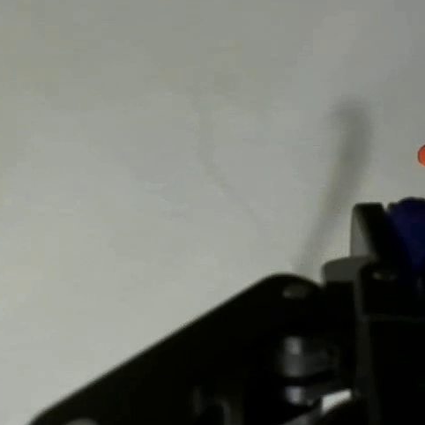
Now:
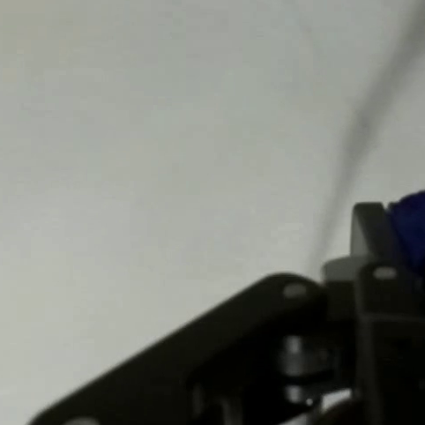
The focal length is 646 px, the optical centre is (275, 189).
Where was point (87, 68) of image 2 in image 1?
[90, 276]
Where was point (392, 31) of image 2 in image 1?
[311, 204]
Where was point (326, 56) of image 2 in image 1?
[263, 233]
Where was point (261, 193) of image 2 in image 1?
hidden
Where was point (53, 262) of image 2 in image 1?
hidden
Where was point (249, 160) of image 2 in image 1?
hidden
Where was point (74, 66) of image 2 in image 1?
[80, 276]
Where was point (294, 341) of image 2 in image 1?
on the gripper
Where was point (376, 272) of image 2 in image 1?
on the gripper
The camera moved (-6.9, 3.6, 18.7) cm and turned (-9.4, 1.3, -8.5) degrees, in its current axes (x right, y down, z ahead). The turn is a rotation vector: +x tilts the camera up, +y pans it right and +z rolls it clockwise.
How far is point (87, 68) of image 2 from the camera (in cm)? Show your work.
Match in image 1: (90, 276)
Lens distortion: small
Corrected for the turn = (90, 276) rotated by (9.4, -1.3, 8.5) degrees = (72, 141)
Disparity in y = 141 - 68 = 73 px
Pixels from centre = 141 - 189 = -48 px
Depth = (focal length * move down - pixels from centre * move ahead) / disparity = (646 * 3.6 - (-48) * 18.7) / 73 = (2325.6 - (-897.6)) / 73 = 3223.2 / 73 = 44.2 cm
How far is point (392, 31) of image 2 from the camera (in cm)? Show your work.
Match in image 1: (311, 204)
Lens distortion: small
Corrected for the turn = (311, 204) rotated by (9.4, -1.3, 8.5) degrees = (302, 102)
Disparity in x = 302 - 392 = -90 px
Pixels from centre = 302 - 275 = 27 px
Depth = (focal length * move right - pixels from centre * move ahead) / disparity = (646 * (-6.9) - 27 * 18.7) / (-90) = (-4457.4 - 504.9) / (-90) = -4962.3 / (-90) = 55.1 cm
